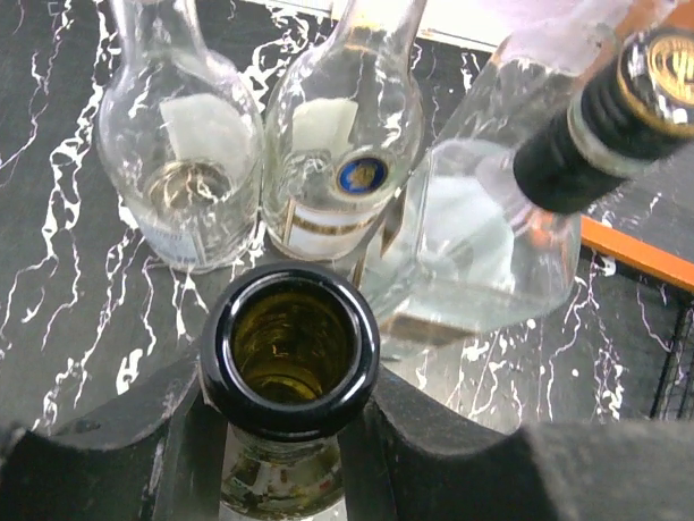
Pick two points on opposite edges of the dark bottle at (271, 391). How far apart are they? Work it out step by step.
Actual size ≈ 3.2 cm
Edge pixels: (204, 391), (371, 391)
Size in pixels = 371 - 204 = 167 px
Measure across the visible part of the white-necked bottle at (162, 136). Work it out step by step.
Actual size ≈ 8.3 cm
Edge pixels: (99, 136), (261, 136)
Size in pixels = 261 - 99 = 162 px
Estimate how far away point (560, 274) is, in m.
0.179
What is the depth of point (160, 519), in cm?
6.8
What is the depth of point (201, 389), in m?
0.098
